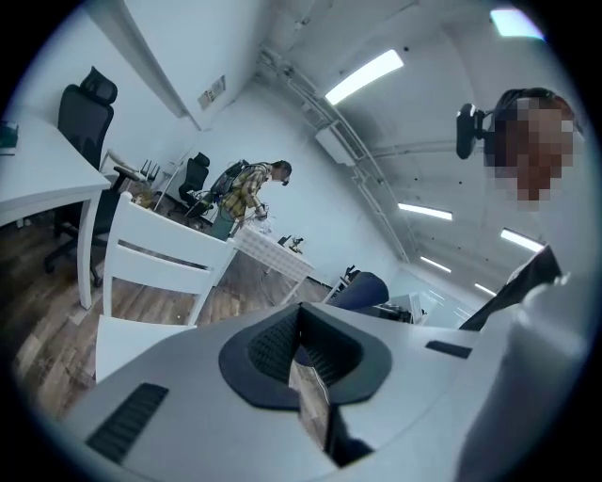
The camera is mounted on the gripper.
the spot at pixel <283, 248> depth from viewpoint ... 1.54 m
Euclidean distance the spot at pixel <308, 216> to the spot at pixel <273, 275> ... 1.54 m
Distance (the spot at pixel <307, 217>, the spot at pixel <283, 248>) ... 1.85 m
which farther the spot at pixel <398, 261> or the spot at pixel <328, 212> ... the spot at pixel <398, 261>
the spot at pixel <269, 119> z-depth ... 2.31 m
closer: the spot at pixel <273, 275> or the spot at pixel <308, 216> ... the spot at pixel <273, 275>
